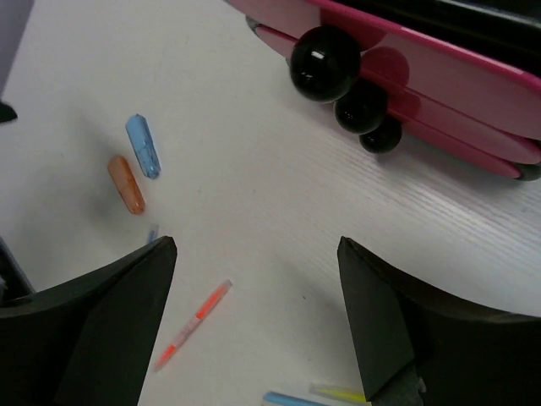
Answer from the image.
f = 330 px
Please report how much more distance separates the camera from point (93, 74) than from point (281, 232).
165 mm.
What's the depth to point (297, 107)?
315 mm.
Based on this photo, what's the distance between point (147, 225) and point (212, 384)?
196 mm.
